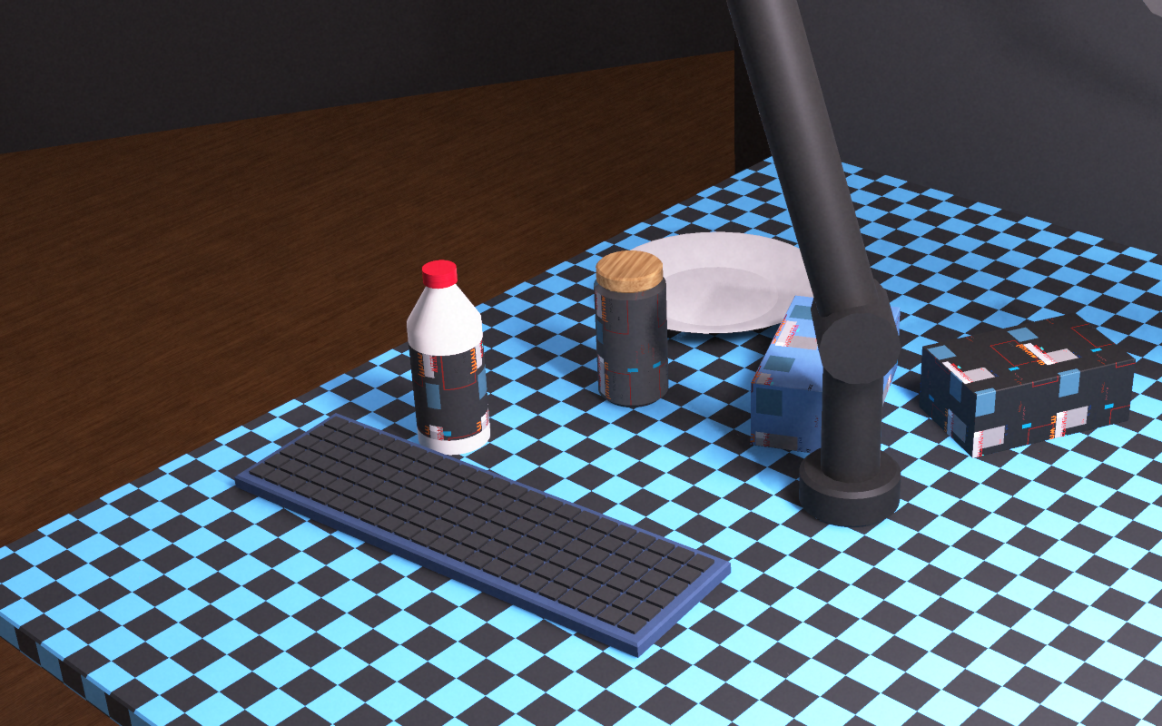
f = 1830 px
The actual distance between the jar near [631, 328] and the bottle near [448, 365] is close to 0.6 feet.
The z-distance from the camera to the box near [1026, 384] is 5.2 feet.
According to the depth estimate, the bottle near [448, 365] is 5.3 feet from the camera.
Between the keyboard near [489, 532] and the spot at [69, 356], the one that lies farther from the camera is the spot at [69, 356].
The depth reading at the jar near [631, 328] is 5.4 feet.
